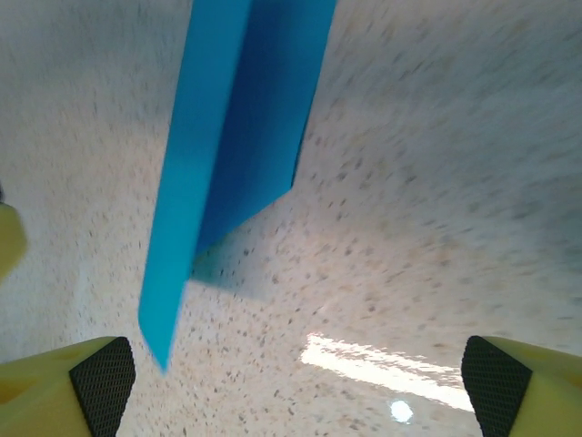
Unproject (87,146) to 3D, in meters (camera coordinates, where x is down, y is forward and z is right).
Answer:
(-0.064, 0.299, -0.173)

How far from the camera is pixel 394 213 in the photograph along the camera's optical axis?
0.494 ft

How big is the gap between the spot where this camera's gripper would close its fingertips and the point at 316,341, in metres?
0.086

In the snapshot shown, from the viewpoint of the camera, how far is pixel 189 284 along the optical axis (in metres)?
0.229

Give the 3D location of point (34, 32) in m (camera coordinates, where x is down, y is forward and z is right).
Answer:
(-0.190, 0.353, -0.258)

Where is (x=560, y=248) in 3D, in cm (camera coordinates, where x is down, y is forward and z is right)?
(0.9, 11.8, 9.0)

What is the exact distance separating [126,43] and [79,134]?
9.6cm

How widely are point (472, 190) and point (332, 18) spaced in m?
0.100

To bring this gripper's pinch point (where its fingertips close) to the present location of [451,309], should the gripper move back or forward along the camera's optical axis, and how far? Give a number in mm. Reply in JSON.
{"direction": "forward", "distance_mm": 46}

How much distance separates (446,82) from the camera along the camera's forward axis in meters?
0.137

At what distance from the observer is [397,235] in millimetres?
150

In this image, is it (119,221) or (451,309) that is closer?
(451,309)

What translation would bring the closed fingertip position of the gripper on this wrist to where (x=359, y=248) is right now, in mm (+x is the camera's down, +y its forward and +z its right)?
(-23, 67, 29)

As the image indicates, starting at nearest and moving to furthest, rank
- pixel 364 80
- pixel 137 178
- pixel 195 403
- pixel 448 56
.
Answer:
1. pixel 448 56
2. pixel 364 80
3. pixel 195 403
4. pixel 137 178

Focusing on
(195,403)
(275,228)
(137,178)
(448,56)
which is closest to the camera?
(448,56)

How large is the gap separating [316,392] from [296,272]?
60 mm

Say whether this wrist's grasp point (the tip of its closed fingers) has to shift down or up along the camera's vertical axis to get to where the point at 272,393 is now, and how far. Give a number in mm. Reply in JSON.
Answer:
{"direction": "down", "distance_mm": 58}

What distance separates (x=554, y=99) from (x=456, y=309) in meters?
0.081

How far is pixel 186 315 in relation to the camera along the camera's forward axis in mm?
232

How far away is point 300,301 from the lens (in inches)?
7.08

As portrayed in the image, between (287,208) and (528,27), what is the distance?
12.0 cm

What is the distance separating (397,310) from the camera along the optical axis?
0.151 metres

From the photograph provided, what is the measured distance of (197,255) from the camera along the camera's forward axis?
0.733 feet

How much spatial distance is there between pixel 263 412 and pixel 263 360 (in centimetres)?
3.0

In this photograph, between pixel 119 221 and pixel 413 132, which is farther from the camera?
pixel 119 221

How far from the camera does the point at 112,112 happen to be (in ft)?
0.900
